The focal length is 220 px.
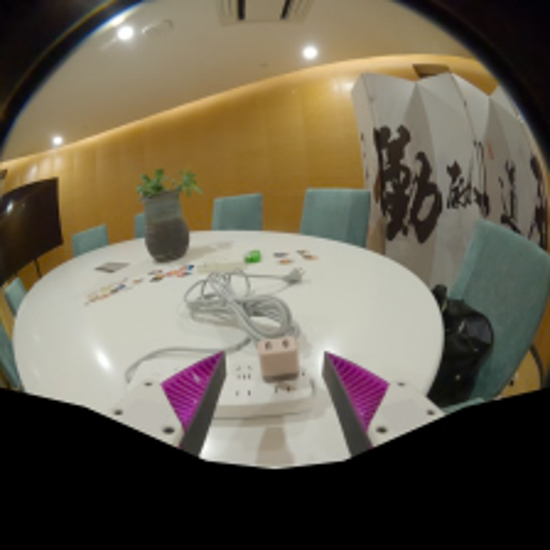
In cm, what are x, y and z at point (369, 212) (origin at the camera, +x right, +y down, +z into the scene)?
(53.9, -35.4, 111.2)

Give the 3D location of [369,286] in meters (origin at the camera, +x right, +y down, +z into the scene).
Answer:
(0.224, 0.028, 0.477)

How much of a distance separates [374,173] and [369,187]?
184mm

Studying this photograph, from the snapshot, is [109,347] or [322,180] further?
[322,180]

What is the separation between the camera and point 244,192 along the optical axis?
2808 mm

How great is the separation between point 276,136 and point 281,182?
651mm

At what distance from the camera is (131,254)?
1.069 m

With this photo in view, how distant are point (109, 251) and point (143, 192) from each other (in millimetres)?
992

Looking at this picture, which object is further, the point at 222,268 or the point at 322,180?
the point at 322,180

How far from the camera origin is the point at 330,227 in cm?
125.5

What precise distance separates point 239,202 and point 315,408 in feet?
5.518

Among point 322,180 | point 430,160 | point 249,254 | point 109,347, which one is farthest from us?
point 322,180

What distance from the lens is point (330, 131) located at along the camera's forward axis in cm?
206.7

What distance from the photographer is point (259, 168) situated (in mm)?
2621

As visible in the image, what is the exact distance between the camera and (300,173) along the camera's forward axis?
96.32 inches

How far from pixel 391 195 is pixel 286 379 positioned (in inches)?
51.29

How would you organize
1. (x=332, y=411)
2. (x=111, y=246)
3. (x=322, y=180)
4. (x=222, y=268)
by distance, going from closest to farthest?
(x=332, y=411) → (x=222, y=268) → (x=111, y=246) → (x=322, y=180)

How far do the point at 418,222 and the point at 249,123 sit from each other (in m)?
2.475

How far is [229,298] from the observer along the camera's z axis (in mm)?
364

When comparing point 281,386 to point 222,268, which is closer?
point 281,386

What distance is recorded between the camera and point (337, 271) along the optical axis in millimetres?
577

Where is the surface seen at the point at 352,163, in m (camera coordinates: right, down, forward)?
(0.879, -1.265, 2.104)

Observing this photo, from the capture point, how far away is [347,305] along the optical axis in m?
0.410
